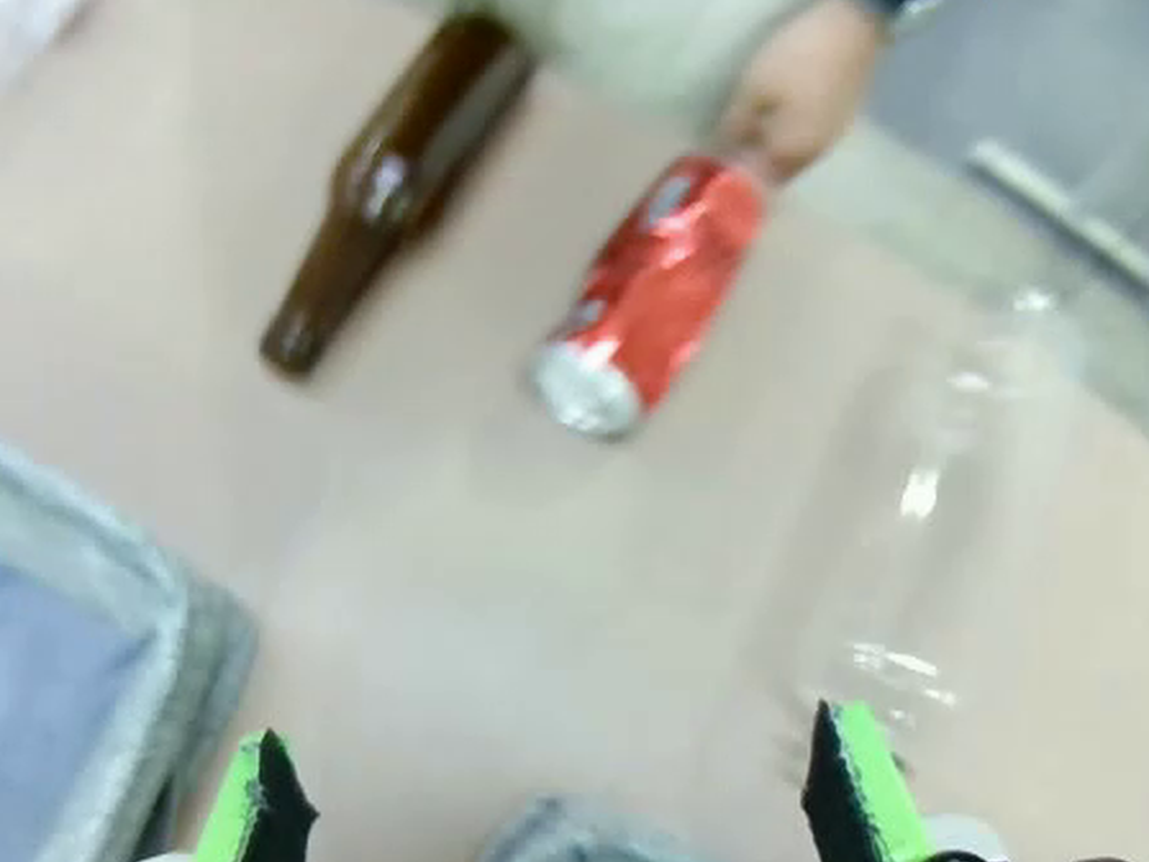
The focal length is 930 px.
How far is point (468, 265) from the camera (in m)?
0.410
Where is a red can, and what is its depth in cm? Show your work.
Location: (655, 288)
Endpoints: (596, 262), (706, 328)
Size in pixels = √((706 − 596)² + (328 − 262)²) = 128 px
Actual size ≈ 5.5 cm
Distance = focal length × actual size / size in pixels = 930 × 5.5 / 128 = 40.0 cm
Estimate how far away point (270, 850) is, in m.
0.116
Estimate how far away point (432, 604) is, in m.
0.370
